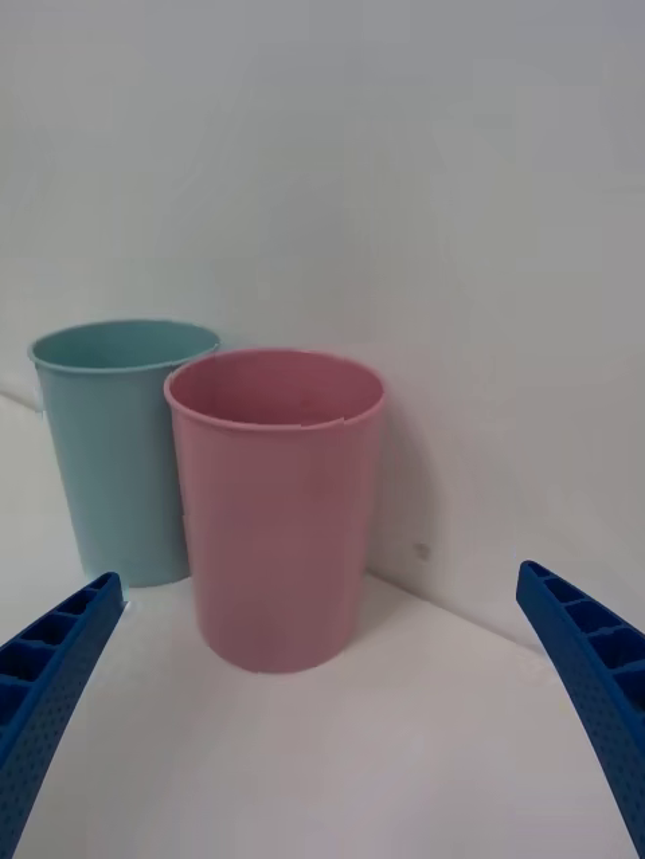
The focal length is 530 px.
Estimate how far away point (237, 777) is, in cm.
34.8
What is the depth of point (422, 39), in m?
0.344
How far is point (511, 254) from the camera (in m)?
0.359
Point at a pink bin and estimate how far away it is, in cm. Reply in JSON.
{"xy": [276, 478], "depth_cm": 34.2}
